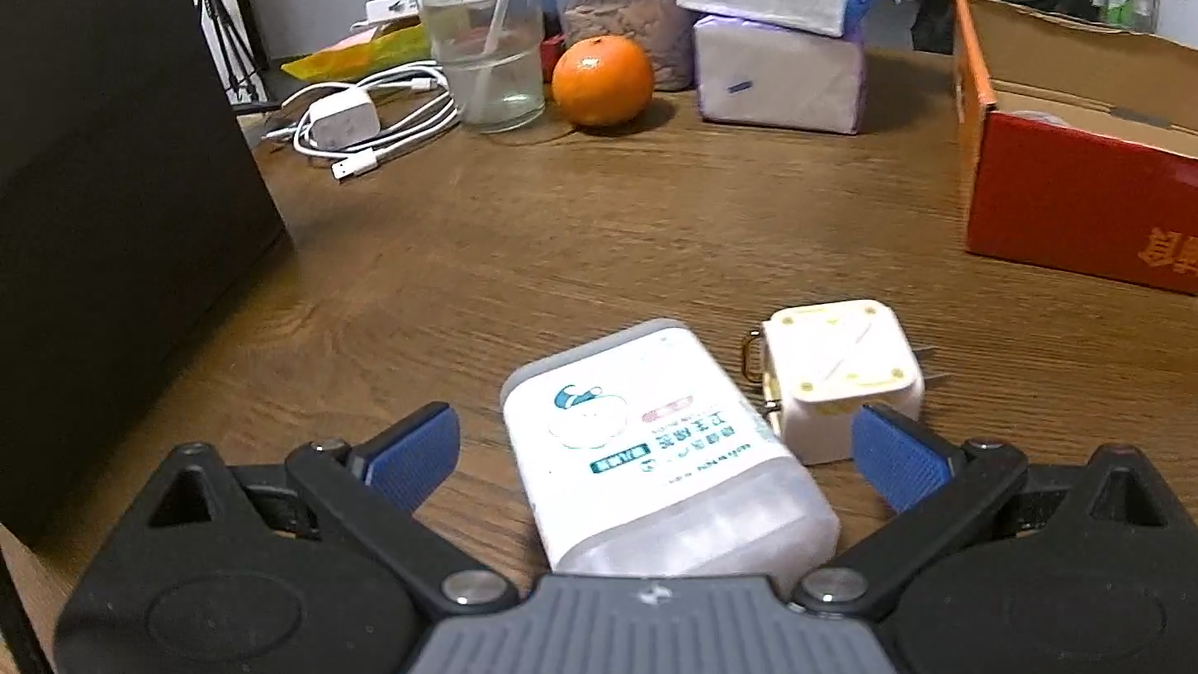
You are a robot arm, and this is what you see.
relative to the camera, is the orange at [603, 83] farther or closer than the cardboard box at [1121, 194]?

farther

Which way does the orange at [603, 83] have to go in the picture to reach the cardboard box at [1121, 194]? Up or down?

down

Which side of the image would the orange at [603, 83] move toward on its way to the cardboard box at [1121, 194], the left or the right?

right

